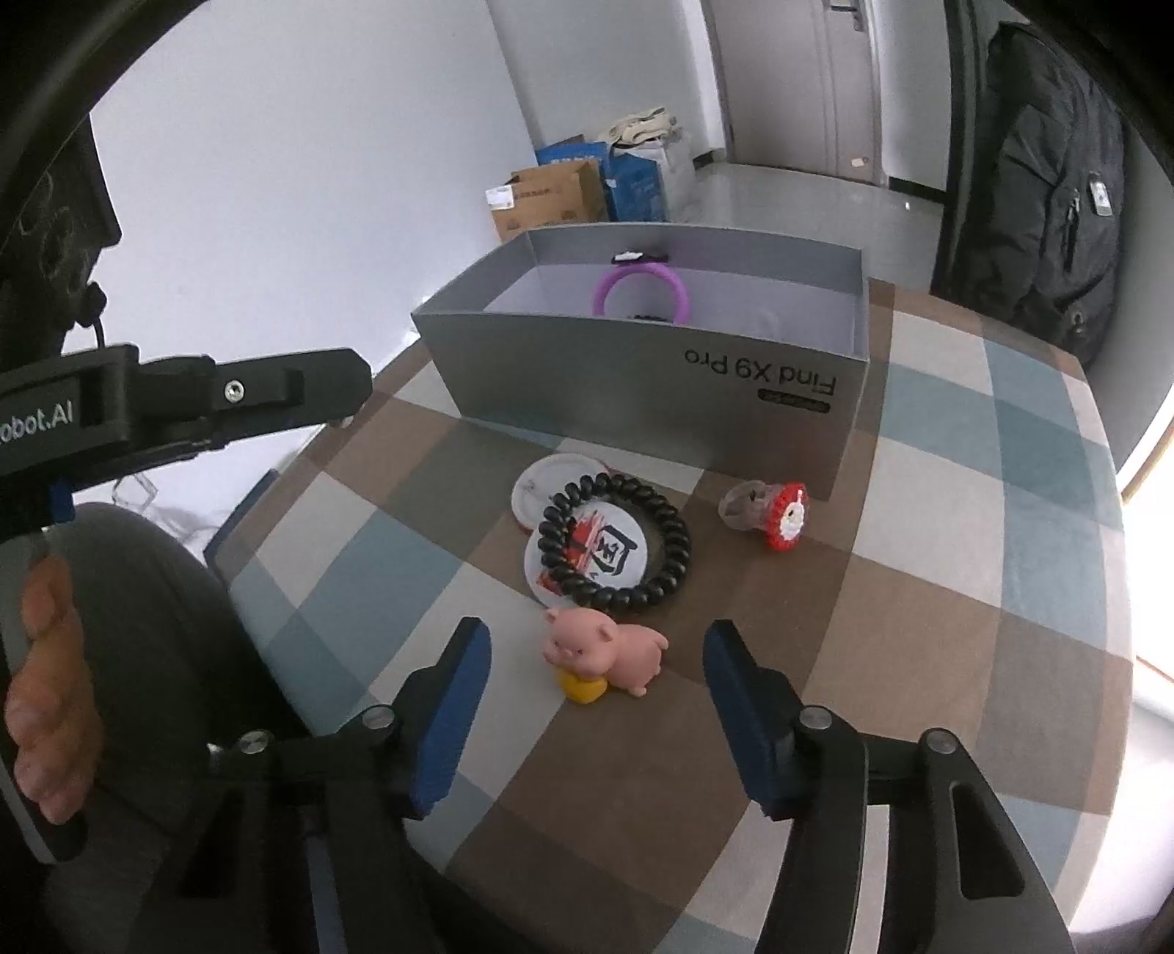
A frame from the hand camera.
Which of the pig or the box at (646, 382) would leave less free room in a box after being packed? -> the box
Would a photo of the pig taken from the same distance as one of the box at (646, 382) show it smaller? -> yes
